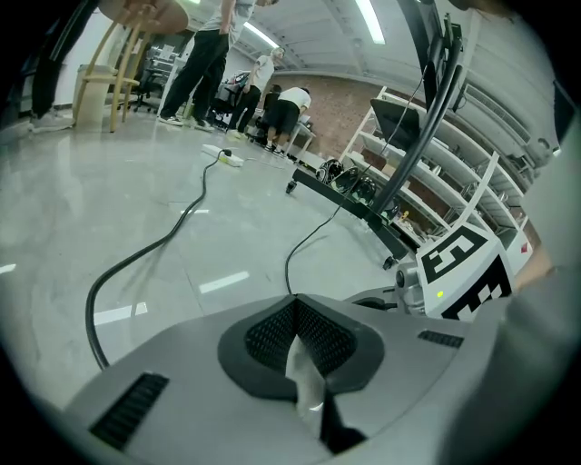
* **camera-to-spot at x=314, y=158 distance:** 303.6 cm.
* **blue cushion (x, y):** Not visible.
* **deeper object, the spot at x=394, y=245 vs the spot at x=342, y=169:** The spot at x=342, y=169.
